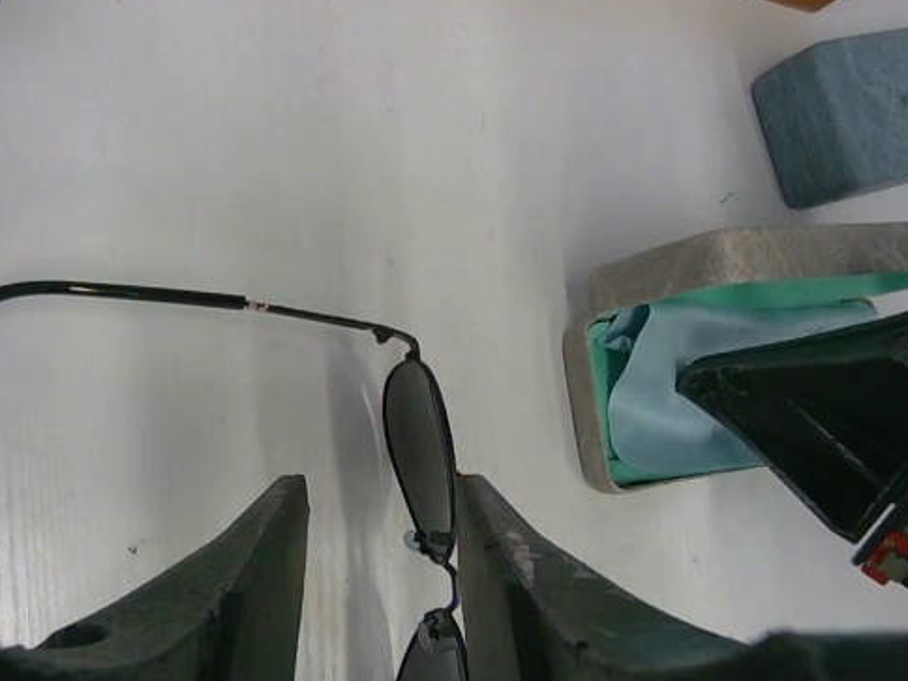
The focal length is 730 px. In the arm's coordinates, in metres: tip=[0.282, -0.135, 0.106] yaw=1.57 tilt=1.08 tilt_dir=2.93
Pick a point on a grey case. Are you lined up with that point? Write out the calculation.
Grey case: pixel (863, 111)
Where the gripper would land if lowered vertically: (276, 501)
Offset right in the picture ~ 0.244 m
Offset up in the picture ~ 0.164 m
Picture right, in the arm's axes = (cos(yaw), sin(yaw)) = (cos(1.57), sin(1.57)) = (0.001, 1.000)
Picture up, in the arm's axes = (-sin(yaw), cos(yaw)) = (-1.000, 0.001)
Move = offset right * picture right + offset up * picture up = 0.244 * (0.001, 1.000) + 0.164 * (-1.000, 0.001) = (-0.164, 0.244) m
Target = tip + move = (0.282, -0.135) + (-0.164, 0.244) = (0.118, 0.109) m
Length of the move = sqrt((-0.164)**2 + 0.244**2) = 0.294 m
Lined up (within 0.02 m)? 0.294 >= 0.02, so no
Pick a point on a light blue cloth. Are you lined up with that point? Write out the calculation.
Light blue cloth: pixel (661, 434)
Where the gripper would land if lowered vertically: (276, 501)
Offset right in the picture ~ 0.149 m
Offset up in the picture ~ 0.025 m
Picture right, in the arm's axes = (cos(yaw), sin(yaw)) = (cos(1.57), sin(1.57)) = (0.001, 1.000)
Picture up, in the arm's axes = (-sin(yaw), cos(yaw)) = (-1.000, 0.001)
Move = offset right * picture right + offset up * picture up = 0.149 * (0.001, 1.000) + 0.025 * (-1.000, 0.001) = (-0.025, 0.149) m
Target = tip + move = (0.282, -0.135) + (-0.025, 0.149) = (0.257, 0.014) m
Length of the move = sqrt((-0.025)**2 + 0.149**2) = 0.151 m
Lined up (within 0.02 m)? 0.151 >= 0.02, so no
